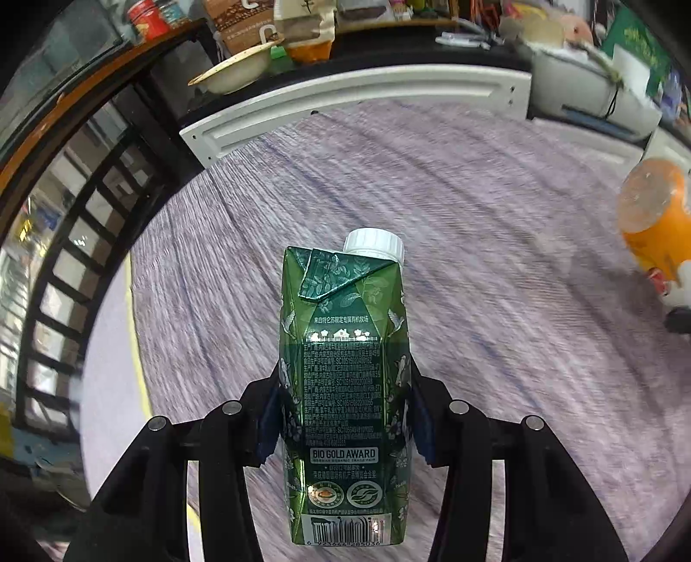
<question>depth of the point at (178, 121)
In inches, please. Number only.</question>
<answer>17.8</answer>
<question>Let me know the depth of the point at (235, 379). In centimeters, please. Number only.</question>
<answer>15.2</answer>
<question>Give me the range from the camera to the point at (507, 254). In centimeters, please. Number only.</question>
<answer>15.0</answer>
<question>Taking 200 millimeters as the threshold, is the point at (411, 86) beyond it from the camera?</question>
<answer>yep</answer>
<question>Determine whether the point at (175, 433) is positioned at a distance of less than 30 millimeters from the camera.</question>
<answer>nope</answer>
